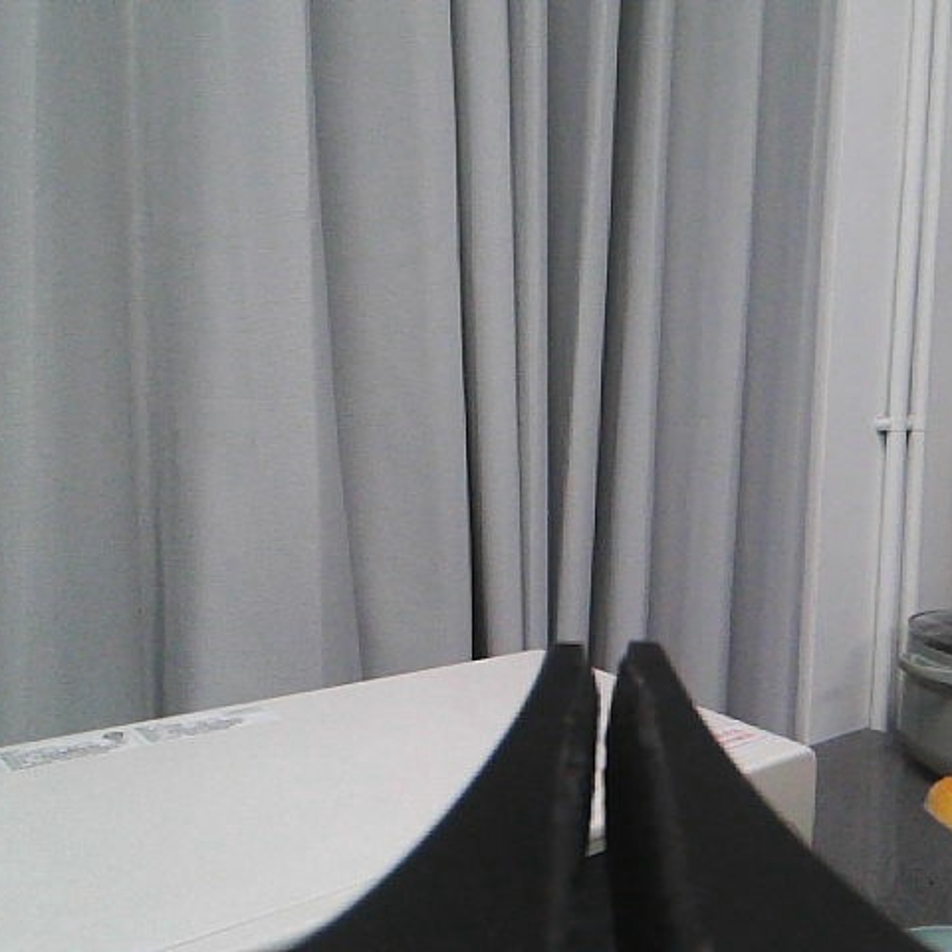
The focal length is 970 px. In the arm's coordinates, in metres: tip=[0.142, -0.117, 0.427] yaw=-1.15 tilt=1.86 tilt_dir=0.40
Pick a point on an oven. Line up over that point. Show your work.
Oven: pixel (272, 796)
Going straight down, the gripper lands: below the picture
Gap right in the picture ≈ -0.127 m
Gap up in the picture ≈ 0.257 m
Picture right, in the arm's axes = (cos(yaw), sin(yaw)) = (cos(-1.15), sin(-1.15)) = (0.408, -0.913)
Picture up, in the arm's axes = (-sin(yaw), cos(yaw)) = (0.913, 0.408)
Move = gap right × picture right + gap up × picture up = -0.127 × (0.408, -0.913) + 0.257 × (0.913, 0.408) = (0.183, 0.221) m
New position = tip + move = (0.142, -0.117) + (0.183, 0.221) = (0.325, 0.104) m
Distance to move = √(0.183² + 0.221²) = 0.287 m
Lined up to begin with (within 0.02 m)? 0.287 ≥ 0.02, so no
